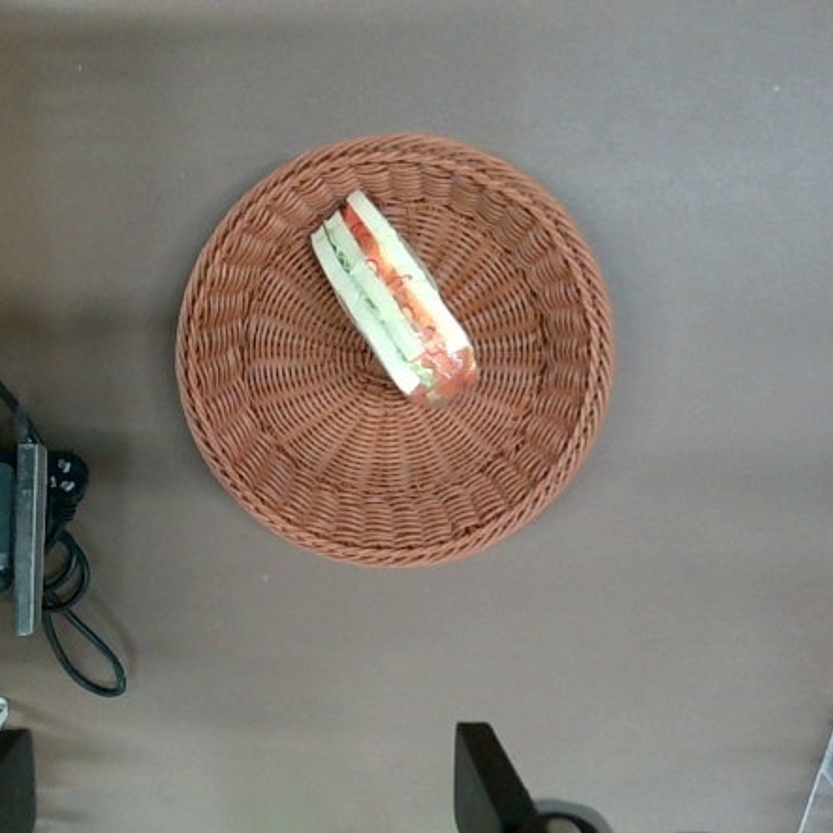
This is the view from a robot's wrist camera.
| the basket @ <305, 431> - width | 29 centimetres |
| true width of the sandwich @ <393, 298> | 5 centimetres |
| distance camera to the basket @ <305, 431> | 55 centimetres |
